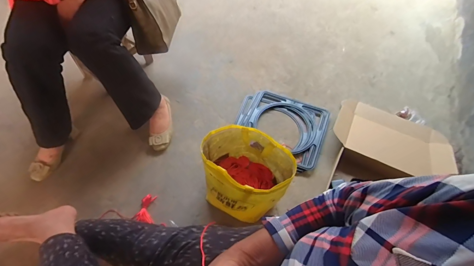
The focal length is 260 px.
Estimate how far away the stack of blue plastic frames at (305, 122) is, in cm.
108.7
